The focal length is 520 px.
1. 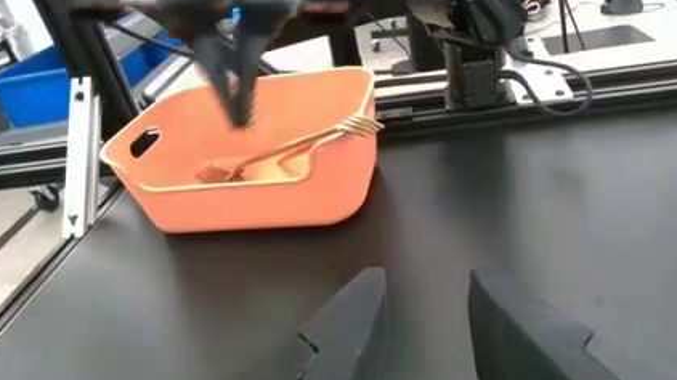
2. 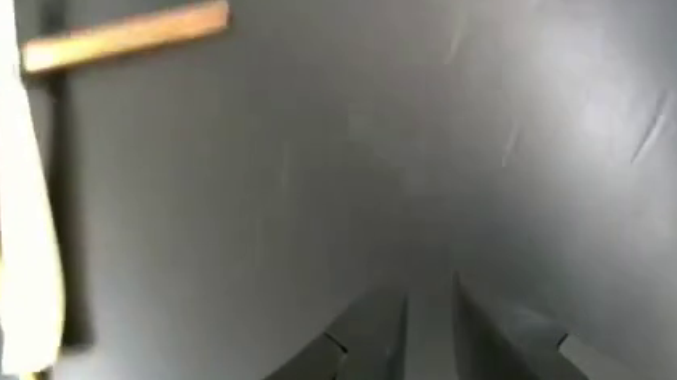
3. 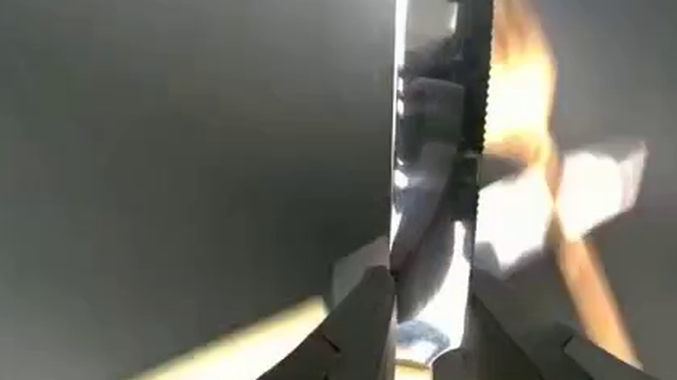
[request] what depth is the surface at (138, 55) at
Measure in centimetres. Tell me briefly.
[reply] That's 16.9 cm.
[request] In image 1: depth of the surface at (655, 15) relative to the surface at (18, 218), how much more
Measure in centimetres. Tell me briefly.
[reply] About 78.9 cm.
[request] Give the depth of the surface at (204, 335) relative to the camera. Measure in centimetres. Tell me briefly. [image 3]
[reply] I'd say 17.6 cm.
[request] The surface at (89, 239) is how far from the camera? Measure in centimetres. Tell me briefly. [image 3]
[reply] The depth is 17.8 cm.
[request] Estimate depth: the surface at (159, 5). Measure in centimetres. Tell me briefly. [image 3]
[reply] The camera is 16.7 cm from the surface at (159, 5).
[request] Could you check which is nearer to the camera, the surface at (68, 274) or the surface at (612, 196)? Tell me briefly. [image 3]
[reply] That would be the surface at (612, 196).
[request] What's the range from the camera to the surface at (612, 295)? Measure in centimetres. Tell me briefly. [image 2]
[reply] I'd estimate 15.7 cm.
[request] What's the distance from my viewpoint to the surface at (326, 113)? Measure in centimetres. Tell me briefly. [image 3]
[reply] Its depth is about 16.4 cm.
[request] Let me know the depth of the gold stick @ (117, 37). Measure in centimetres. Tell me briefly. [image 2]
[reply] Roughly 22.2 cm.
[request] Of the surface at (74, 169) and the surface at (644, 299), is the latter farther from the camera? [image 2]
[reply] no
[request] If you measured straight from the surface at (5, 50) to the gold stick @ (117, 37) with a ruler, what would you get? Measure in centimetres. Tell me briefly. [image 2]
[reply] 4.6 cm
